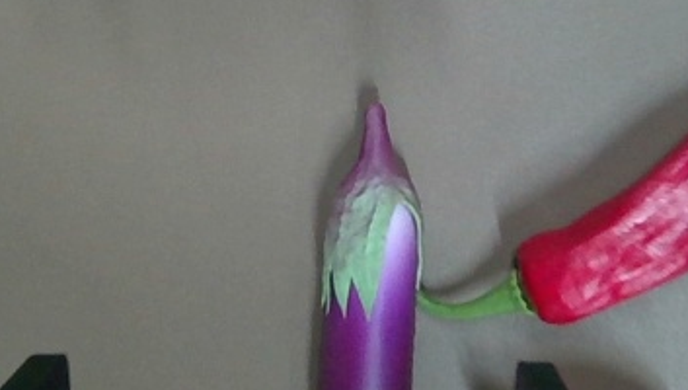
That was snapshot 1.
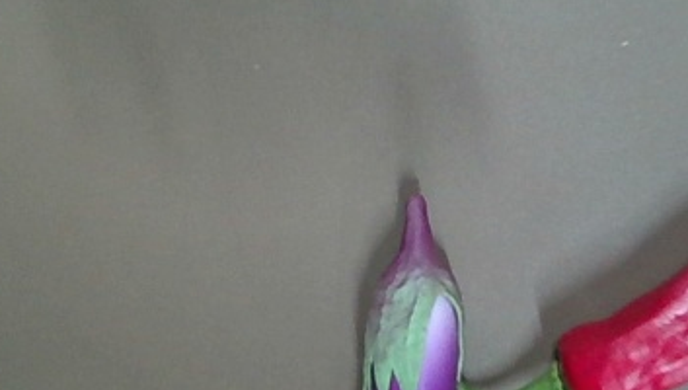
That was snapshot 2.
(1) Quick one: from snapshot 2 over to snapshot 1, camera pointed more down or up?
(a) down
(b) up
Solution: (a) down
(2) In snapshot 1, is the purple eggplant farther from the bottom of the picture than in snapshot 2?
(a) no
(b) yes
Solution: (b) yes
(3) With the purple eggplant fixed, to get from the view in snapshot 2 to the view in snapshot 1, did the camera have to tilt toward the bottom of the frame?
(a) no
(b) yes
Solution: (b) yes
